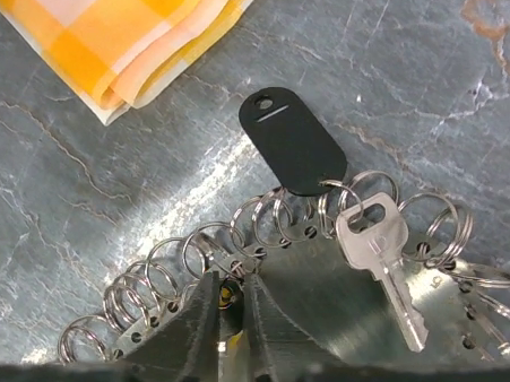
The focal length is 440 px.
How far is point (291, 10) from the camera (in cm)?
15.4
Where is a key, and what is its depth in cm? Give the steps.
Position in the image: (372, 250)
Opposite edges: (356, 205), (427, 337)
Span in pixels = √((427 - 356)² + (337 - 205)²) = 150 px
Physical span ≈ 4.9 cm
Depth = focal length × physical span / span in pixels = 440 × 4.9 / 150 = 14.4 cm
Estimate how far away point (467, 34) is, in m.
0.142
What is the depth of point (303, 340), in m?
0.091
